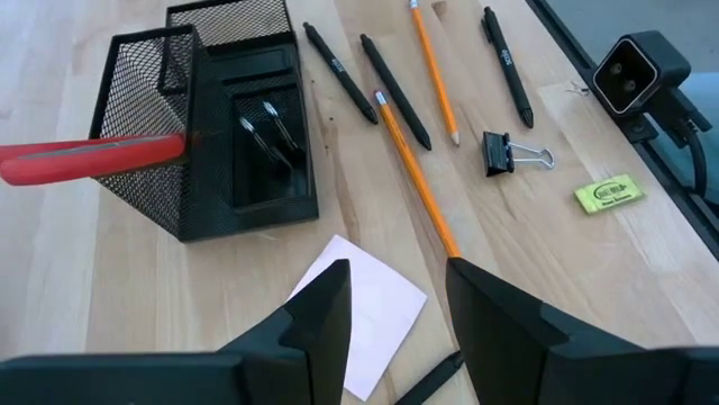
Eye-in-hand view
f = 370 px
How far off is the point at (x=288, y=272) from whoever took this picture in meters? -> 0.251 metres
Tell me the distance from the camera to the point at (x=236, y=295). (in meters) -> 0.247 metres
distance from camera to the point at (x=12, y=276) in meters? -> 0.264 metres
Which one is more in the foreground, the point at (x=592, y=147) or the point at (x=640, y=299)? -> the point at (x=640, y=299)
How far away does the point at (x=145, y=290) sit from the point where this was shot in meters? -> 0.253 metres
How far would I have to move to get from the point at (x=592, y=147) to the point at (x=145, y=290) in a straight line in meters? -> 0.348 metres
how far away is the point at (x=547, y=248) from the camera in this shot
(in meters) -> 0.247 metres
